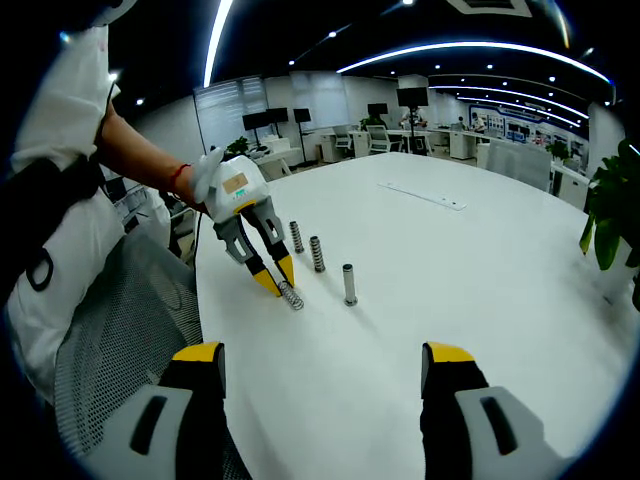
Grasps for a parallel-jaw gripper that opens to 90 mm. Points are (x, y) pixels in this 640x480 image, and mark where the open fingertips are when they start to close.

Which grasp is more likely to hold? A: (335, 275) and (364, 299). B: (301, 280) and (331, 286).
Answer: A

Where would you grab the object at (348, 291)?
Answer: [[338, 286], [360, 286]]

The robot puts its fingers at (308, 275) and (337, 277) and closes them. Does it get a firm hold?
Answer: No

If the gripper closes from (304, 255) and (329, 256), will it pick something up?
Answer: Yes

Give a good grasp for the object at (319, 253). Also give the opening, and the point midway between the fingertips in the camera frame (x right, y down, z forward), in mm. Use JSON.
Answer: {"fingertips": [[304, 250], [331, 262]], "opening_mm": 58, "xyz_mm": [-10, 12, 316]}

